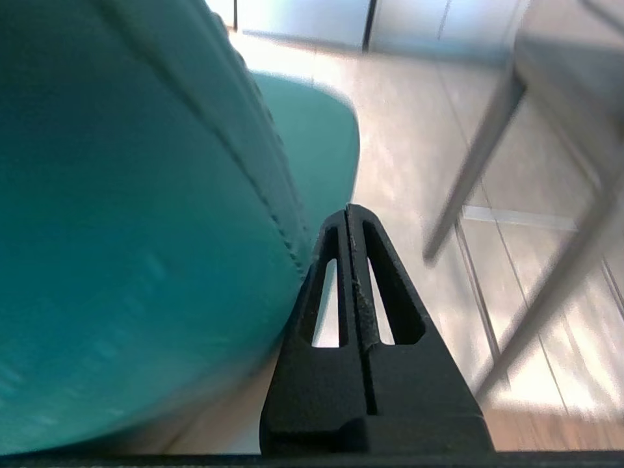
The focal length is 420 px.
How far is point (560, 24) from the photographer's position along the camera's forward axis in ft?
5.949

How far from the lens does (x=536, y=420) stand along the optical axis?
2.800 feet

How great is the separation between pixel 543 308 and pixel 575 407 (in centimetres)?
43.3

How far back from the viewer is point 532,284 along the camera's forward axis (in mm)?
1124

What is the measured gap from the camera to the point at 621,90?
59.5 centimetres

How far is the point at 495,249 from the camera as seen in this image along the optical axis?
3.949 ft

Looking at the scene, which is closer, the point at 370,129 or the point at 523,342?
the point at 523,342

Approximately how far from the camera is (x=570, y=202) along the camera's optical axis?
4.651 ft

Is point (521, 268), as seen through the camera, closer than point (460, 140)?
Yes

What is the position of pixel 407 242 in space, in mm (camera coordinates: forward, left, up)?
(1174, -265, -24)

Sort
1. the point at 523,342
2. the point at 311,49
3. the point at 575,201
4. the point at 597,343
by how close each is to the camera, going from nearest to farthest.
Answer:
the point at 523,342 < the point at 597,343 < the point at 575,201 < the point at 311,49

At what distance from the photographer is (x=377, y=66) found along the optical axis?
200.1cm

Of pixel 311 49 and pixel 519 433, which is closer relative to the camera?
pixel 519 433

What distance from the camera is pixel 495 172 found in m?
1.489

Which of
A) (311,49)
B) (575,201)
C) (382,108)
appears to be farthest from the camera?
(311,49)

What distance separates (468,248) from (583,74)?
62.2 centimetres

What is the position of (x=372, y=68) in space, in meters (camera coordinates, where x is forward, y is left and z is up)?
(1.980, -0.282, 0.782)

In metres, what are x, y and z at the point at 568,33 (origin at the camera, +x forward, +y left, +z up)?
(1.730, -1.062, 0.832)

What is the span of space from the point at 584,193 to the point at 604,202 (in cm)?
113.1

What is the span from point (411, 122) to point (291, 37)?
86.1cm

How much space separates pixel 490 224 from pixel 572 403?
55.2 centimetres

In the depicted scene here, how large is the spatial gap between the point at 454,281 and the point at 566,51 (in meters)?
0.585

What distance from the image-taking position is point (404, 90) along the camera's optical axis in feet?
6.116
